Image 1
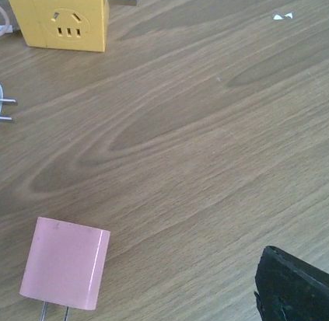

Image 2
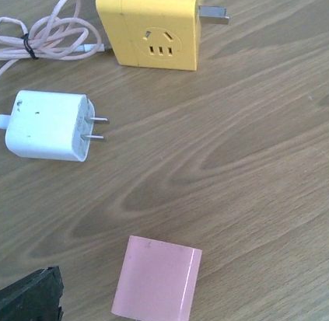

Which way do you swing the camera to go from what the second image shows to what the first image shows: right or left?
right
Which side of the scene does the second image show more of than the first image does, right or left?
left
